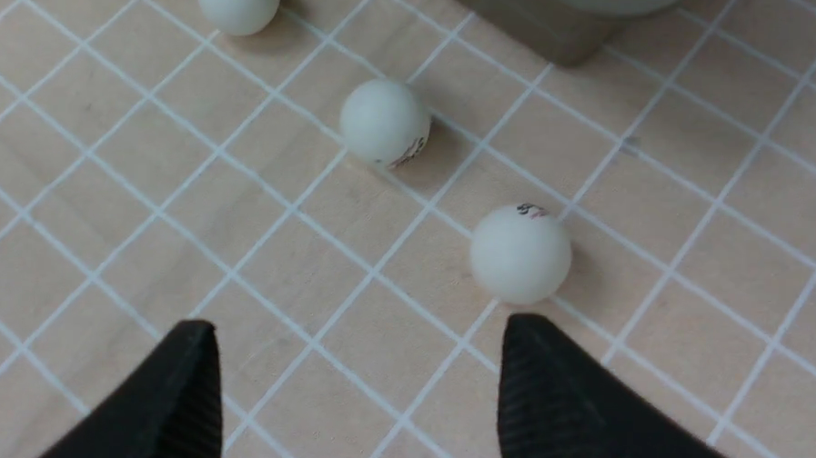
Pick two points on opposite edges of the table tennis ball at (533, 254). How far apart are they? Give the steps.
Real span: about 3.8 cm
Edge pixels: (470, 254), (570, 254)
Apparent span = 570 - 470 = 100 px
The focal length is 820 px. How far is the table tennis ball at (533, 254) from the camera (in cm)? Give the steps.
Distance = focal length * real span / apparent span = 820 * 3.8 / 100 = 31.2 cm
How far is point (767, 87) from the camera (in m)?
0.39
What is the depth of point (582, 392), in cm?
9.0
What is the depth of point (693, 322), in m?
0.34
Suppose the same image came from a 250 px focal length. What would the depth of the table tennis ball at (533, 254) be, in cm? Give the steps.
Distance = focal length * real span / apparent span = 250 * 3.8 / 100 = 9.5 cm
